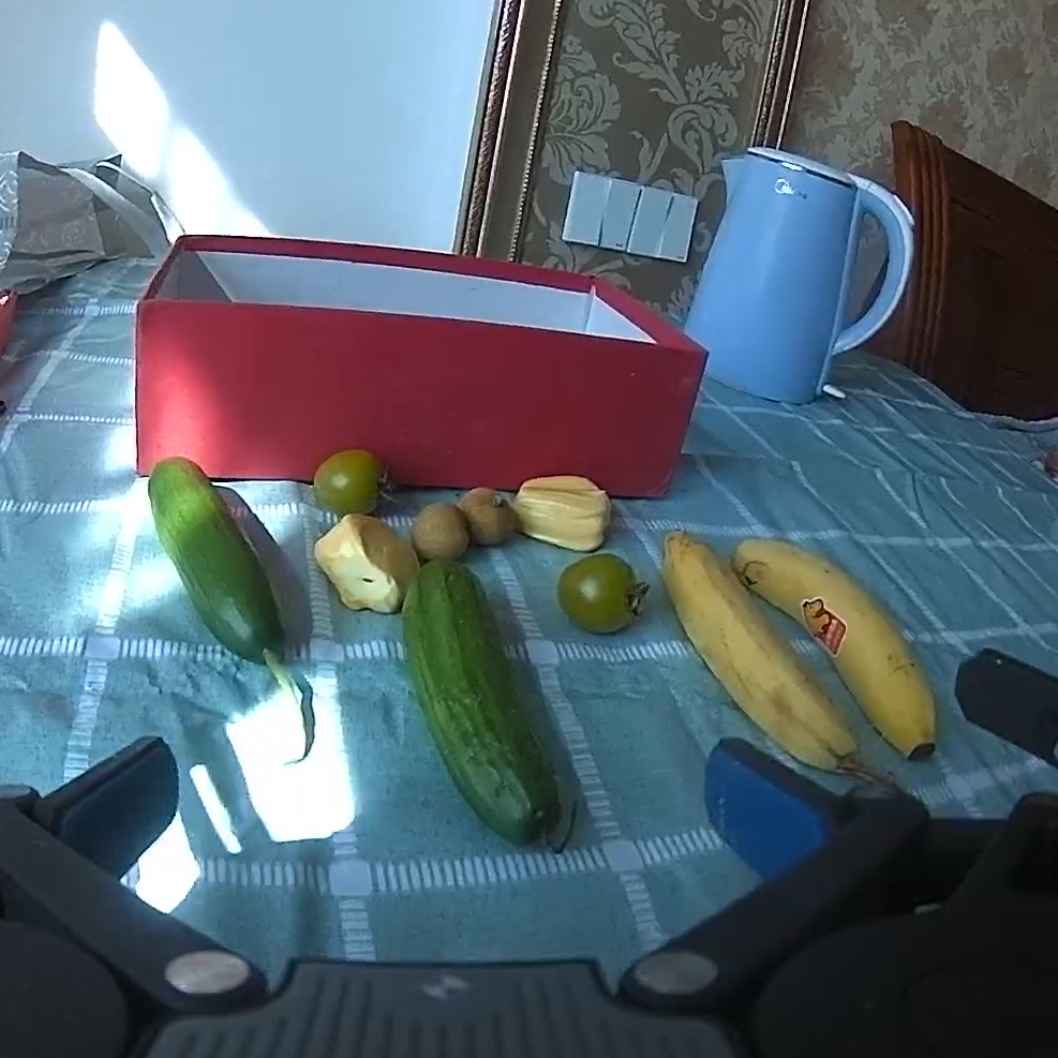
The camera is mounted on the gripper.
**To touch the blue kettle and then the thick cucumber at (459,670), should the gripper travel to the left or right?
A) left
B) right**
A

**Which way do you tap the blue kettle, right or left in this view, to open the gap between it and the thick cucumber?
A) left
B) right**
B

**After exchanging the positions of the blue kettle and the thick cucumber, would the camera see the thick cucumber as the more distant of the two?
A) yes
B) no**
A

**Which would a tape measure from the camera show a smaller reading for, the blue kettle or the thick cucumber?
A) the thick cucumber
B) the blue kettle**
A

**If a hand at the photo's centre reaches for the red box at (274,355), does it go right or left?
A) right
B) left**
B

